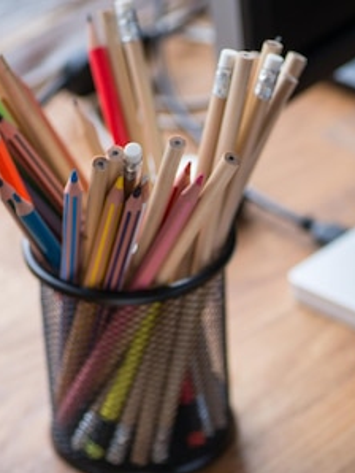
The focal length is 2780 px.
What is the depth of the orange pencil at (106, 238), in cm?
112.9
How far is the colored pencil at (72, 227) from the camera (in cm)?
112.7
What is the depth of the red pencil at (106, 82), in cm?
117.3
